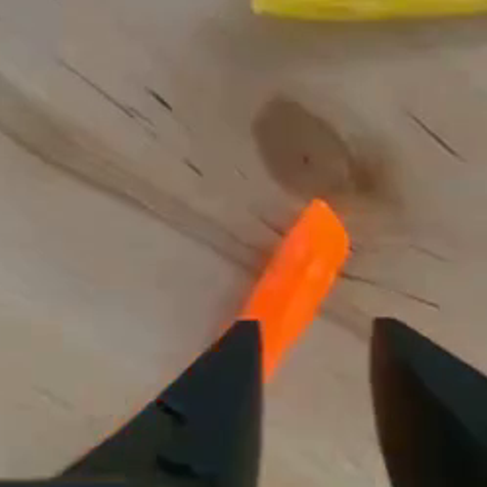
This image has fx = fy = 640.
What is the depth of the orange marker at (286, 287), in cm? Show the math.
Real span: about 1.5 cm
Edge pixels: (262, 273), (320, 306)
Apparent span = sqrt((320 - 262)^2 + (306 - 273)^2) = 67 px
Depth = focal length * real span / apparent span = 640 * 1.5 / 67 = 14.3 cm
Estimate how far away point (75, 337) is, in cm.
14.5
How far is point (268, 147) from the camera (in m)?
0.138
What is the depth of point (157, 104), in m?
0.133
